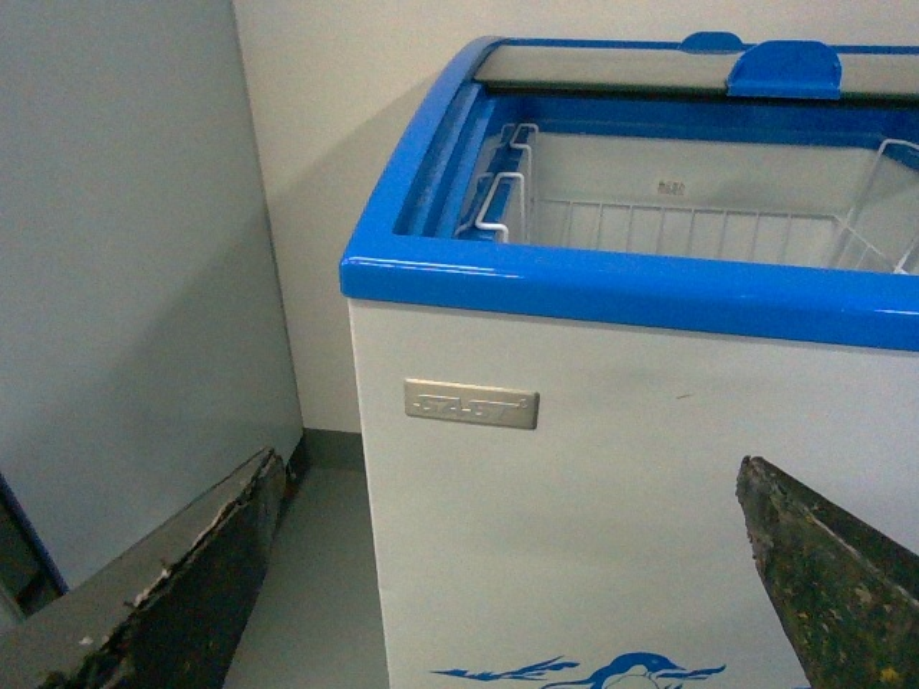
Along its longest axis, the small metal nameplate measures 7.3 centimetres.
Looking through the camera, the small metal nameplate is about 30.9 centimetres away.
